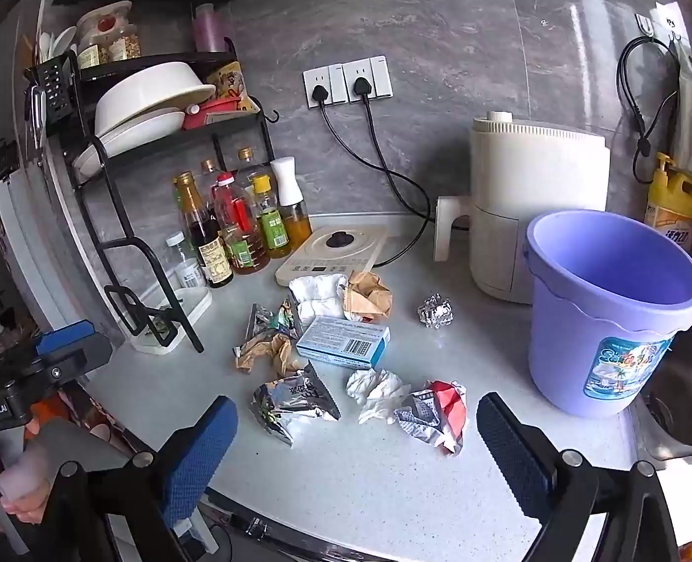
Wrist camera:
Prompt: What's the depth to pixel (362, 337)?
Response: Judging by eye, pixel (362, 337) is 0.375 m from the camera.

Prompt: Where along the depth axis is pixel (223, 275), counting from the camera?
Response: Pixel (223, 275) sits 0.607 m from the camera.

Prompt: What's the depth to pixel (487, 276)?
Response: The z-distance from the camera to pixel (487, 276) is 0.408 m.

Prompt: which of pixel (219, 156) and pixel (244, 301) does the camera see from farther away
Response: Between pixel (219, 156) and pixel (244, 301), the greater distance from the camera belongs to pixel (219, 156).

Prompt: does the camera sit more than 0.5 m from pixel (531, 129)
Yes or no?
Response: No.

